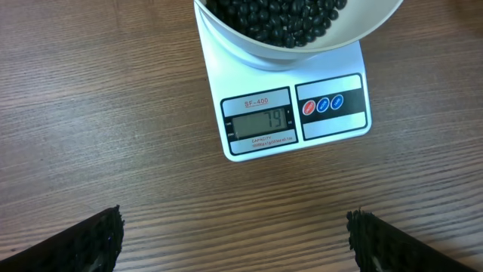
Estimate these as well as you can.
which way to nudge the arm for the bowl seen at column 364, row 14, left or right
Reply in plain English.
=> Going by the photo, right.
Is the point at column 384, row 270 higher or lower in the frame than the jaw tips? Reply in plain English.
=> In the frame, the point at column 384, row 270 appears lower than the jaw tips.
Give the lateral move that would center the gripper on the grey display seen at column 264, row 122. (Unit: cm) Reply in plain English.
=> That's 2.2 cm to the right.
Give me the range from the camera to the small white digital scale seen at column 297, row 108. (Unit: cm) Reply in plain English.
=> Its depth is about 23.8 cm.
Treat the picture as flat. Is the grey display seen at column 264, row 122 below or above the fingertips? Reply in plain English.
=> In the picture, the grey display seen at column 264, row 122 is above the fingertips.
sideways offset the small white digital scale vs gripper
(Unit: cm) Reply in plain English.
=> About 5.4 cm to the right.
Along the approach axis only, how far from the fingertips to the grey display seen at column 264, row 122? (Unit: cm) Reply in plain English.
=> Close to 14.8 cm.
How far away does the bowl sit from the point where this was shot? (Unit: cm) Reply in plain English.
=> Its depth is about 18.7 cm.
